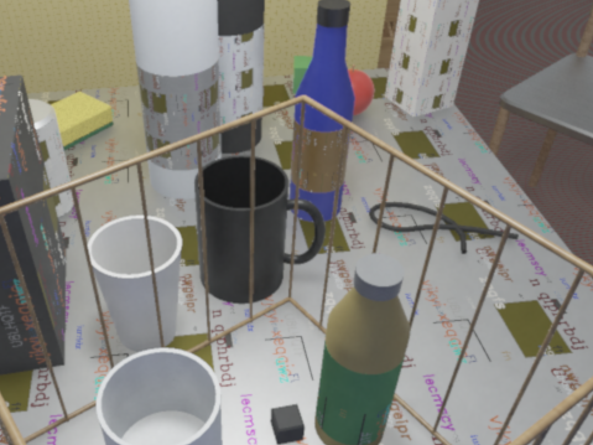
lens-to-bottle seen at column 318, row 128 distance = 63.8 cm
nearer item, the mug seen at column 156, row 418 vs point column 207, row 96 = the mug seen at column 156, row 418
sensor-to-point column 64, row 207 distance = 68.9 cm
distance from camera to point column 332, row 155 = 65.9 cm
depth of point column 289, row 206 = 57.5 cm
